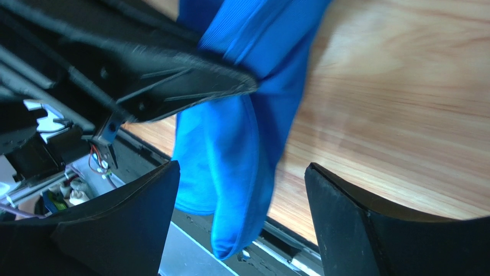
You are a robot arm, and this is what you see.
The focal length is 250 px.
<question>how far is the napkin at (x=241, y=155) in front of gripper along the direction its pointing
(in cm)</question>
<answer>1.5</answer>
